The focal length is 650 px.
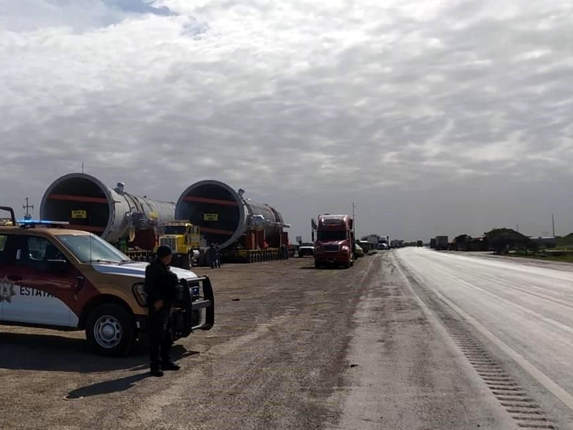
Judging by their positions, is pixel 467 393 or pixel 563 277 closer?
pixel 467 393

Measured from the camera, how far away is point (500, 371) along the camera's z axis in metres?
8.33

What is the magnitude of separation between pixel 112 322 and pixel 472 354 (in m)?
5.24

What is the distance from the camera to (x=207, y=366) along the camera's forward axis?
8730mm

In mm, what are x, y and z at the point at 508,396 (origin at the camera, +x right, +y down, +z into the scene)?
(2368, 1942, 7001)

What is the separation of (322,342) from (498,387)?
3.76 m

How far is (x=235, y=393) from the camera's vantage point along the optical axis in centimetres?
715

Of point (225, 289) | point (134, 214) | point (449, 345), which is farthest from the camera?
point (134, 214)

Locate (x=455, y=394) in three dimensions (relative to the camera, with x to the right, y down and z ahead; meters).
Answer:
(1.83, 1.95, 7.12)

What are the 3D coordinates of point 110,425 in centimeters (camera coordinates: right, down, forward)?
(-160, 191, 594)

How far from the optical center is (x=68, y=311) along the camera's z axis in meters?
9.52

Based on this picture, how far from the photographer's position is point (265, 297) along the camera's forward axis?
20482 millimetres

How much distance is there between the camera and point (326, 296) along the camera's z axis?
2068 cm

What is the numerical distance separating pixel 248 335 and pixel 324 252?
30.1 m

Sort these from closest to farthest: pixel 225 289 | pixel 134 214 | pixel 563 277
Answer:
pixel 225 289 → pixel 563 277 → pixel 134 214

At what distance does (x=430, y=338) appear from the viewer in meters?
11.2

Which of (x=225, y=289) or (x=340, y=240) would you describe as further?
(x=340, y=240)

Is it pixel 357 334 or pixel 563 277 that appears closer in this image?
pixel 357 334

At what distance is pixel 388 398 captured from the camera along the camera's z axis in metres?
6.92

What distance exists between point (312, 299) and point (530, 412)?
13479mm

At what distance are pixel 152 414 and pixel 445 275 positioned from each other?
27.0m

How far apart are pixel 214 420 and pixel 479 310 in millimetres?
11145

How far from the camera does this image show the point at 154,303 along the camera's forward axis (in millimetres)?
8291
